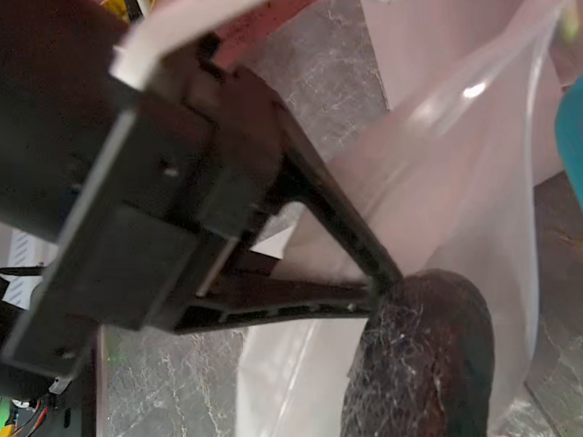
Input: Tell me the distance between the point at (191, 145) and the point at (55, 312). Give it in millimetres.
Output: 43
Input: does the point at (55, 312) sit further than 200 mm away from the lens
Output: no
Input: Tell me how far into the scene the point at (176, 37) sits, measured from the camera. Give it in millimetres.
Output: 114
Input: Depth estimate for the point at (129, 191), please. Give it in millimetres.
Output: 100
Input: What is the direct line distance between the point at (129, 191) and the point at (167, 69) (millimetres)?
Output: 31
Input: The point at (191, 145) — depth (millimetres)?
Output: 98
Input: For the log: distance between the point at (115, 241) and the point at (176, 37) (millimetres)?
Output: 42
